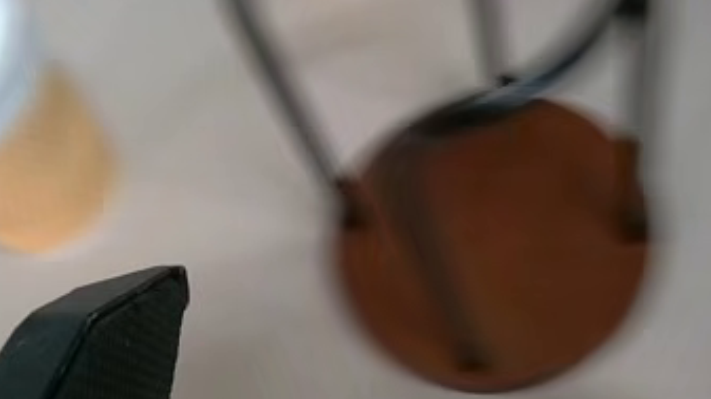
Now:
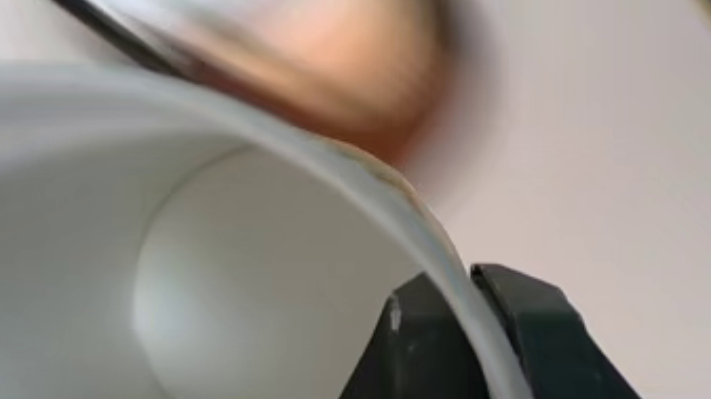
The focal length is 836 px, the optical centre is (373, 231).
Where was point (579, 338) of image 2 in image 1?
on the gripper
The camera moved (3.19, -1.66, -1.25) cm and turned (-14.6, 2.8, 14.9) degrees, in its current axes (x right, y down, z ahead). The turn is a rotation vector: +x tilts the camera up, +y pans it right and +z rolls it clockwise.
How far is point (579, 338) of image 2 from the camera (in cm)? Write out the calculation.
Match in image 1: it moves with the camera, so can't triangulate
Depth by eye ≈ 7.1 cm
